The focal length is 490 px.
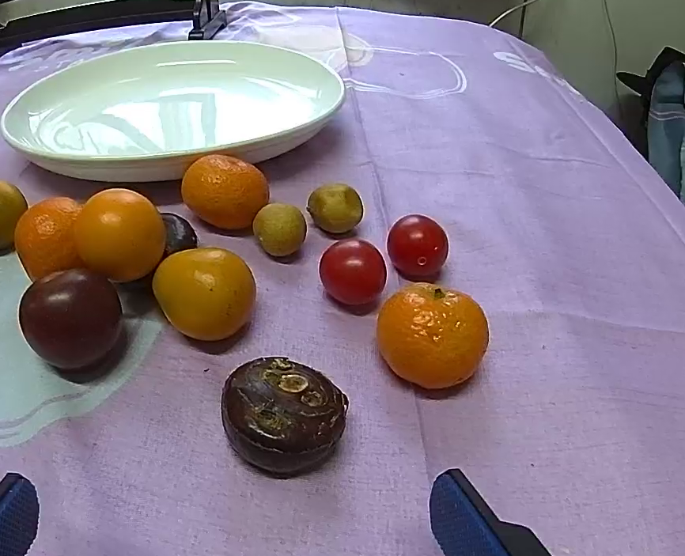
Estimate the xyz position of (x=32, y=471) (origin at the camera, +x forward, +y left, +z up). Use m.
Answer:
(0.133, 0.105, -0.066)

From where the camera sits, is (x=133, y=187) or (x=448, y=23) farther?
(x=448, y=23)

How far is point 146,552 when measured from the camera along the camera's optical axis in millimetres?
122

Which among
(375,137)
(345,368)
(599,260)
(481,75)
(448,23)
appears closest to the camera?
(345,368)

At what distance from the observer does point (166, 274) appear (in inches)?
7.04

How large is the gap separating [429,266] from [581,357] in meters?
0.082

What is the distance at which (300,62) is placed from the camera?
39.2cm

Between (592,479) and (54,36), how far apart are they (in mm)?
730

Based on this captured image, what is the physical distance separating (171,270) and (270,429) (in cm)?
7.6

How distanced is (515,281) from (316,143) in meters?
0.168

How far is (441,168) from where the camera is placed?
1.029 ft

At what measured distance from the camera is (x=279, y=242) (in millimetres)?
225

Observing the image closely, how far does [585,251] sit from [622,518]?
0.160m

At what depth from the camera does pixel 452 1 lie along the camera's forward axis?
106.4 centimetres

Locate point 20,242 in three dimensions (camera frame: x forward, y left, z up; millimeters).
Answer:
(182, 140, 20)

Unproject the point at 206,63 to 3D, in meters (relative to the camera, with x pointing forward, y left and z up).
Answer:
(0.412, 0.116, 0.203)

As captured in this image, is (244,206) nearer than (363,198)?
Yes

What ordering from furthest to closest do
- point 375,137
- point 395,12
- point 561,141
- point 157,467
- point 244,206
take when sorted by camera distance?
point 395,12 > point 561,141 > point 375,137 > point 244,206 > point 157,467

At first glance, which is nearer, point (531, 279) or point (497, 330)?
point (497, 330)

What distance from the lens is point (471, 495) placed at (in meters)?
0.099

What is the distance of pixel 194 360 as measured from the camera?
0.181m

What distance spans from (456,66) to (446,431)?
1.397ft

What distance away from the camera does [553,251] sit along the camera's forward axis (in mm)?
256
